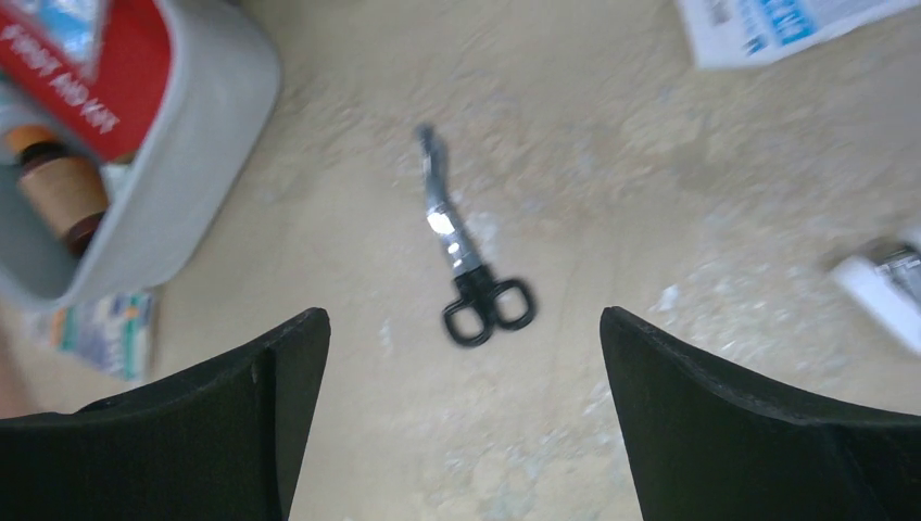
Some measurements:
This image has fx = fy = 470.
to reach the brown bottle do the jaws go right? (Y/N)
N
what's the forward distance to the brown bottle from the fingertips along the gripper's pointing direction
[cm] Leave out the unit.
16.4
